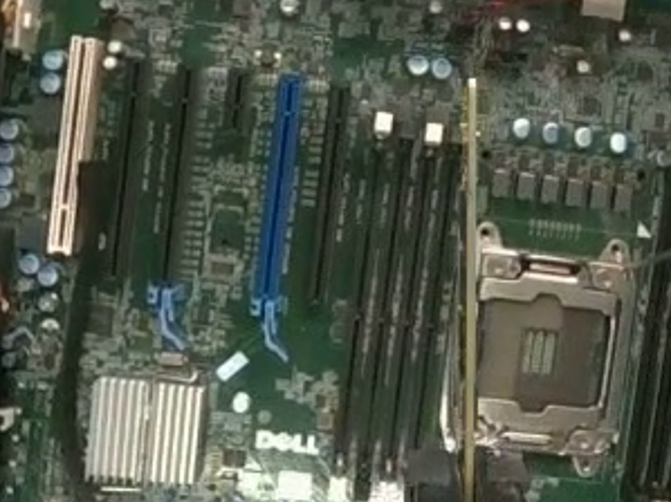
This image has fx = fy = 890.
[request] With pixel columns counted from the left edge, is the centre column minus the CPU socket's column negative or positive?
[reply] negative
[request] In the camera's view, which way would the finned silver heatsink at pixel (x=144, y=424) need to slide to line up with the CPU socket: left or right?
[reply] right
[request] To set a cup down right next to the finned silver heatsink, which side of the image should it go on, left or right?
[reply] left
